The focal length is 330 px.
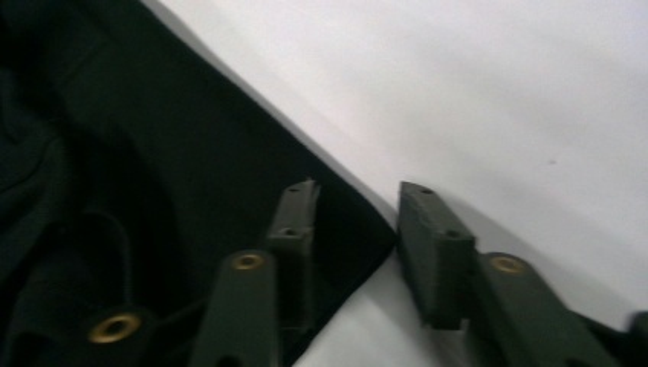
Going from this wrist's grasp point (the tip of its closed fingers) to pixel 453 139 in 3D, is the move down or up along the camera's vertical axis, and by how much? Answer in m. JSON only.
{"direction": "up", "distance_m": 0.022}

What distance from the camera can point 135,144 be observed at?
143 millimetres

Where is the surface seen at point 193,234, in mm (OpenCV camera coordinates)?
(-43, 17, 109)

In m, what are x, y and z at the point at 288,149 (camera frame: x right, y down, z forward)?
(-0.012, -0.012, 0.112)

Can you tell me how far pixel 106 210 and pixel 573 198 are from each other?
152mm

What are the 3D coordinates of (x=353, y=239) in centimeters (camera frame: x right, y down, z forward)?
(0.8, 1.5, 9.2)

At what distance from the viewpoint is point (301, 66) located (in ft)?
0.475

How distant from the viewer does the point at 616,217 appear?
9.5 centimetres

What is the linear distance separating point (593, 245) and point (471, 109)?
0.056 m

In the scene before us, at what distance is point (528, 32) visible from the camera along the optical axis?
12.0 cm

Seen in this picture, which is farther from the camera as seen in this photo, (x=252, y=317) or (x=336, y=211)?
(x=336, y=211)

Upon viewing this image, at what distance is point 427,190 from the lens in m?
0.091

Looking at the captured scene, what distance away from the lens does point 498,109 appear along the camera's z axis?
0.115 meters

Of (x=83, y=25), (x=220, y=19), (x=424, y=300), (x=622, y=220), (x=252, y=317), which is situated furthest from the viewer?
(x=83, y=25)

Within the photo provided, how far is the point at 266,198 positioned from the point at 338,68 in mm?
68

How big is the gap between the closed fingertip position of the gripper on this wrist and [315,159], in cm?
2.1

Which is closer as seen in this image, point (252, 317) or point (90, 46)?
point (252, 317)

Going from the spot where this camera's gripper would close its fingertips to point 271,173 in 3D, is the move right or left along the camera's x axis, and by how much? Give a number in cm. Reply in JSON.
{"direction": "left", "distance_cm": 2.6}

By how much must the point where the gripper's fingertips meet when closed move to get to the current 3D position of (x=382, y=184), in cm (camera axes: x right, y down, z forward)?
(1.2, -0.6, 0.6)

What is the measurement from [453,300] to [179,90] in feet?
0.449

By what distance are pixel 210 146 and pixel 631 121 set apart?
139 millimetres

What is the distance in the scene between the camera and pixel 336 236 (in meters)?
0.093

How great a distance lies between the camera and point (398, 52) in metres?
0.133

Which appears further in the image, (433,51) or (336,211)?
(433,51)

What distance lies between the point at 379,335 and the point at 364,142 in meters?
0.066

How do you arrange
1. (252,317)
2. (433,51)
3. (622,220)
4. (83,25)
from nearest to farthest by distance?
(252,317)
(622,220)
(433,51)
(83,25)

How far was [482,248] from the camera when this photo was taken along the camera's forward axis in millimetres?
103
